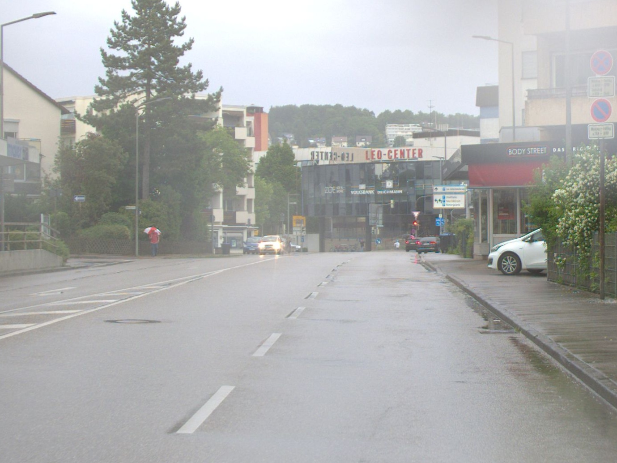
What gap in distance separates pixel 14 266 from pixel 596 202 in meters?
23.8

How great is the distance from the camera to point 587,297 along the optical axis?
85.4 feet

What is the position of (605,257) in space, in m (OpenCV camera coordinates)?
(5.43, 0.47, 27.92)

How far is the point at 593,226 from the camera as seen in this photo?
27.9m

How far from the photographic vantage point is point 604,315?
21074mm

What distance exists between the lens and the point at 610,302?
24.2 meters

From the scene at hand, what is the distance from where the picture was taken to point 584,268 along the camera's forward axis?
30994 mm

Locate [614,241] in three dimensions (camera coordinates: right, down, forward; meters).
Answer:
(5.08, 0.16, 25.27)

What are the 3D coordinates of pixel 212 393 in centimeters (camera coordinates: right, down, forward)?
(-80, 134, 1277)

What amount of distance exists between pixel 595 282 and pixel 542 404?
663 inches

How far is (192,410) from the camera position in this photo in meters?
11.5

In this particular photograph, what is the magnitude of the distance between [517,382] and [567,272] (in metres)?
20.5

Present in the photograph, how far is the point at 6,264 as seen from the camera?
4642 centimetres

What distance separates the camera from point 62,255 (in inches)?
2132

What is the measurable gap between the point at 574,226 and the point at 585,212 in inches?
39.3

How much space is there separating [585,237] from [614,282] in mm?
4074

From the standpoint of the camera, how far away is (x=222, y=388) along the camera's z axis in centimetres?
1302
